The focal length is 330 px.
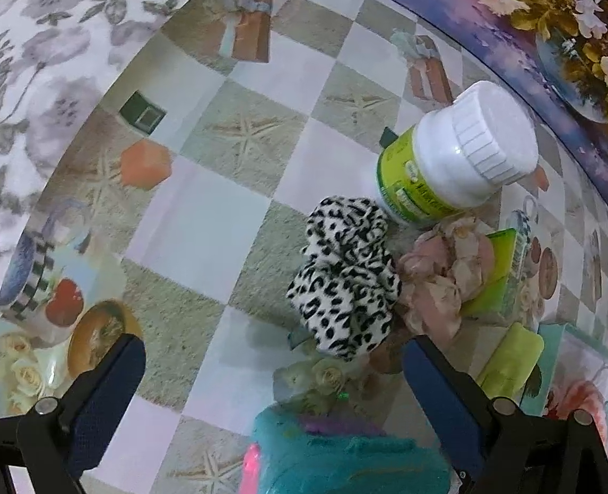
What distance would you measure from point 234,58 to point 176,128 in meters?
0.072

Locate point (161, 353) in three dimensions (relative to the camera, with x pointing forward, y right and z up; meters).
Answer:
(0.154, -0.075, -0.057)

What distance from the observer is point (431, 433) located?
0.198m

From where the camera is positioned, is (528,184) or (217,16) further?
(528,184)

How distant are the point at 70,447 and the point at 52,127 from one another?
0.196 m

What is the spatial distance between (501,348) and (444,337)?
4.28 inches

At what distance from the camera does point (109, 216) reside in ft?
0.500

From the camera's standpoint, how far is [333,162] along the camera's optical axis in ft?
0.686

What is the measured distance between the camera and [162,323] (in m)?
0.157

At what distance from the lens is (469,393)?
0.255 feet

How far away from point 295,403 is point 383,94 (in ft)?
0.763

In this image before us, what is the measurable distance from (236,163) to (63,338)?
0.466 ft

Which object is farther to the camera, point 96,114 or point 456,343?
point 456,343

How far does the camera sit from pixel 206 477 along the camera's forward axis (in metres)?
0.148

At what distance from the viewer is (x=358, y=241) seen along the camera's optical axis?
0.177 meters

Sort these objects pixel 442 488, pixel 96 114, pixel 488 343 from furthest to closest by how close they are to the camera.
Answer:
pixel 488 343 → pixel 96 114 → pixel 442 488

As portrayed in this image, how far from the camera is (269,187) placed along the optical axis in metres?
0.191

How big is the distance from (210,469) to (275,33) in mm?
305

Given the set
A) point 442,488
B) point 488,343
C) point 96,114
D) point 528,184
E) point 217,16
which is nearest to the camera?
point 442,488

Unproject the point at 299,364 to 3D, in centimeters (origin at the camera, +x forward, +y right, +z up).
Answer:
(17.9, -0.2, -6.7)

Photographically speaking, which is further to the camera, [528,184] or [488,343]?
[528,184]

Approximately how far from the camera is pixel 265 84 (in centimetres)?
20.3

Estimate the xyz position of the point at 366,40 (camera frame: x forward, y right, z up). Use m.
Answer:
(0.247, 0.061, 0.184)
